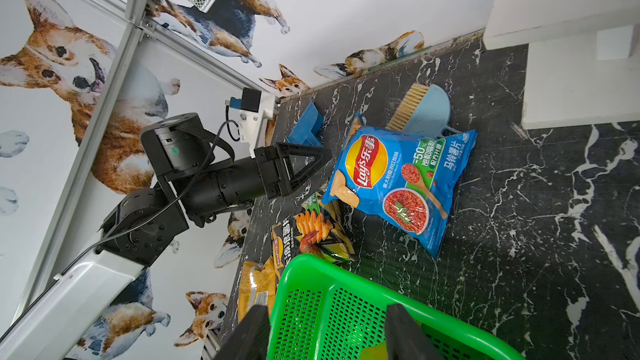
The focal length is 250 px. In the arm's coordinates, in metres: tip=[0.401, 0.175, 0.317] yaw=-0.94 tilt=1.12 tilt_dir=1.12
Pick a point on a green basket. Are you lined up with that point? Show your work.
Green basket: at (462, 326)
Spot straight below the gripper: (506, 311)
Offset right in the image ≈ -0.020 m
Offset up in the image ≈ -0.011 m
Image right, in the arm's axes = (cos(yaw), sin(yaw)) = (cos(-0.94), sin(-0.94)) = (0.590, -0.808)
Image up, in the arm's axes = (-sin(yaw), cos(yaw)) = (0.808, 0.590)
Move = offset right × image right + offset up × image up = -0.020 × (0.590, -0.808) + (-0.011) × (0.808, 0.590) = (-0.021, 0.010) m
New position = tip + move = (0.401, 0.175) + (-0.021, 0.010) = (0.380, 0.185) m
Length of the move = √((-0.021)² + 0.010²) = 0.023 m
Lined up (within 0.02 m)? 0.023 ≥ 0.02, so no
